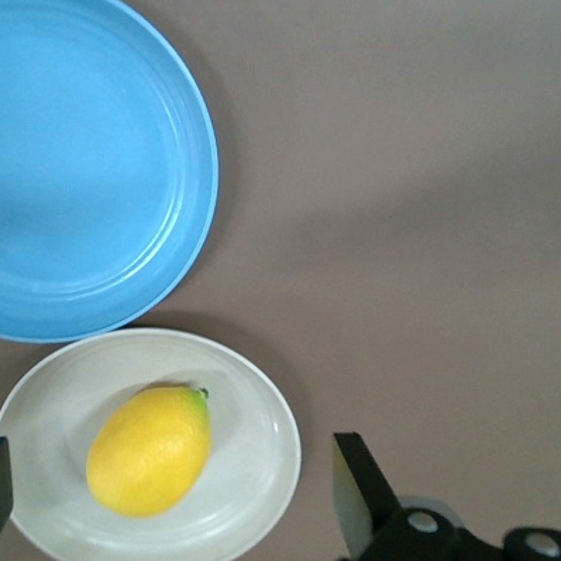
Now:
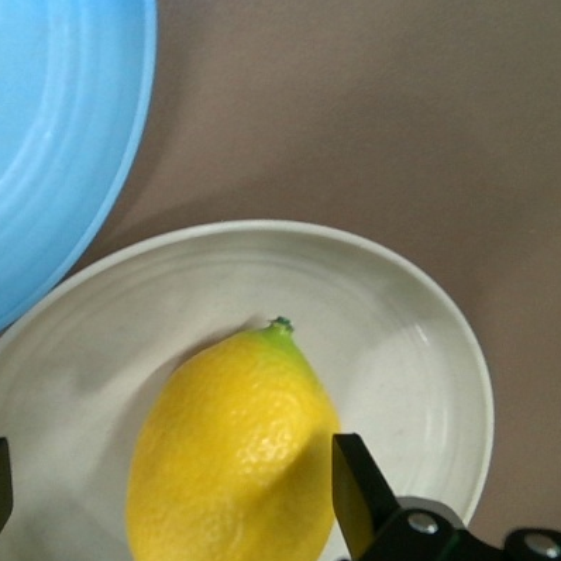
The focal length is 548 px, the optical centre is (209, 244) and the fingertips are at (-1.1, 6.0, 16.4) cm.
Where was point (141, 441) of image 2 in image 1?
[112, 417]
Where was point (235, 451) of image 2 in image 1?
[154, 440]
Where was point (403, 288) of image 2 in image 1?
[275, 401]
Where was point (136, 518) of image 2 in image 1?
[97, 450]
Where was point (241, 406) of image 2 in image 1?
[165, 422]
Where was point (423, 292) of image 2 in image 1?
[282, 410]
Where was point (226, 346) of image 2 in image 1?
[172, 391]
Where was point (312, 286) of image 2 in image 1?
[230, 378]
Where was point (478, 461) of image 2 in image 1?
[279, 507]
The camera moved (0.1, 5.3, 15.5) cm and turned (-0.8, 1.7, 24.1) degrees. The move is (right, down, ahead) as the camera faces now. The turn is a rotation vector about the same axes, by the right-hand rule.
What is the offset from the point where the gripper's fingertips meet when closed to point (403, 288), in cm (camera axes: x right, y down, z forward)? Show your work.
Match in image 1: (275, 401)
Lens distortion: small
With the camera's turn undone = (275, 401) rotated by (0.8, -1.7, -24.1) degrees = (315, 355)
Parallax in x = 315 - 403 = -88 px
Pixels from centre = 315 - 209 = 106 px
Depth = (focal length × move right - pixels from centre × move ahead) / parallax = (548 × 0.1 - 106 × 15.5) / (-88) = (54.8 - 1643) / (-88) = -1588.2 / (-88) = 18.0 cm
Right of the camera = (x - centre x) × depth / focal length = (403 - 209) × 18.0 / 548 = 6.4 cm
Down from the camera = (y - centre y) × depth / focal length = (288 - 244) × 18.0 / 548 = 1.4 cm
Offset = (right, down, depth) - fingertips = (6.4, 1.4, 18.0) - (-1.1, 6.0, 16.4) = (7.5, -4.6, 1.6) cm
Between the fingers? no
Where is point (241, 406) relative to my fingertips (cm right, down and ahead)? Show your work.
Match in image 1: (165, 422)
Lens distortion: small, but the shift is too small to rely on once the turn is undone
Depth ≈ 14.9 cm
Right of the camera = (x - centre x) × depth / focal length = (241 - 209) × 14.9 / 548 = 0.9 cm
Down from the camera = (y - centre y) × depth / focal length = (406 - 244) × 14.9 / 548 = 4.4 cm
Offset = (right, down, depth) - fingertips = (0.9, 4.4, 14.9) - (-1.1, 6.0, 16.4) = (2.0, -1.6, -1.5) cm
Between the fingers? maybe
